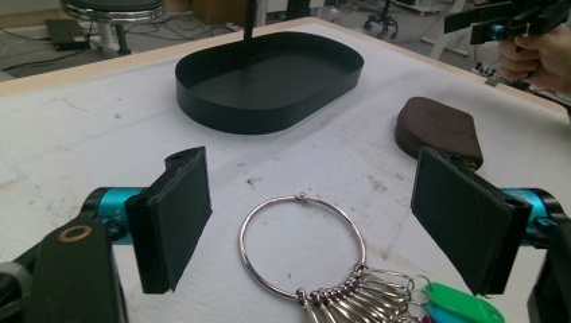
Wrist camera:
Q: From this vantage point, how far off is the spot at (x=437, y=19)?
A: 326.0 centimetres.
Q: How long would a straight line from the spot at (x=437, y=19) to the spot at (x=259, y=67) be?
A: 363.3 centimetres.
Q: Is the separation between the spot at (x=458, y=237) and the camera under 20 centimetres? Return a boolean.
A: True
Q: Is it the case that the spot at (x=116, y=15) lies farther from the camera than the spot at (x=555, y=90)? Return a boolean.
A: True
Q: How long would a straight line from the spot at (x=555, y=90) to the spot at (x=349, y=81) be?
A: 28.8 centimetres.
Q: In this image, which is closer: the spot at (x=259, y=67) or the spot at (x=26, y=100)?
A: The spot at (x=26, y=100).
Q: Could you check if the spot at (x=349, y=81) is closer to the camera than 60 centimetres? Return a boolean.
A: True
